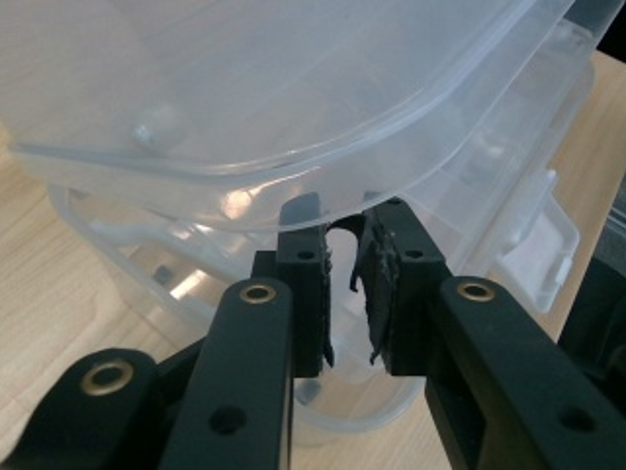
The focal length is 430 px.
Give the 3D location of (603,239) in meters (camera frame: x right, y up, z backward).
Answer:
(0.792, -0.013, -1.157)

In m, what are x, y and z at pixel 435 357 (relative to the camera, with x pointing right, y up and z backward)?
(0.023, -0.023, -0.080)

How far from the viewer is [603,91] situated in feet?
1.509

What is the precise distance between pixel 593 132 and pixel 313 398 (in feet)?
1.255

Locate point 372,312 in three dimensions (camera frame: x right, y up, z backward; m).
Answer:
(0.014, -0.018, -0.101)

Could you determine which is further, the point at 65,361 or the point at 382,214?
the point at 65,361

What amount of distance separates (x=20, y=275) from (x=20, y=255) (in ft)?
0.049

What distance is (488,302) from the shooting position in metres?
0.073

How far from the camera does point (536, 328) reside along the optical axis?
67 mm

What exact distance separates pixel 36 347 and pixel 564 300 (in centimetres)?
35.2

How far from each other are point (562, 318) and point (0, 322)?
36.8 centimetres

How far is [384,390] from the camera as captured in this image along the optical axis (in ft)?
0.841

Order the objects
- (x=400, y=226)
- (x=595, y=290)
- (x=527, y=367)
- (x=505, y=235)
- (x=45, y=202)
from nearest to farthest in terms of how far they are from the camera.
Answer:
(x=527, y=367), (x=400, y=226), (x=505, y=235), (x=45, y=202), (x=595, y=290)

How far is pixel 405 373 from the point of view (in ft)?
0.292

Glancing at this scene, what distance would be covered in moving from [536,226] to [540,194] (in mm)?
31

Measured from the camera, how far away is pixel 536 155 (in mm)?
250

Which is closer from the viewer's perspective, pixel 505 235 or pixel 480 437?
pixel 480 437

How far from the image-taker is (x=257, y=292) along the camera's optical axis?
0.079m

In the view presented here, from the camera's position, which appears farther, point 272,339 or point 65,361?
point 65,361

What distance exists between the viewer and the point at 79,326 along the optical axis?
0.253 metres

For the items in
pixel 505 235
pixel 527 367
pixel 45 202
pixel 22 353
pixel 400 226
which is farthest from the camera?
pixel 45 202

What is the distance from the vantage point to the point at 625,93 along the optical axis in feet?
1.519
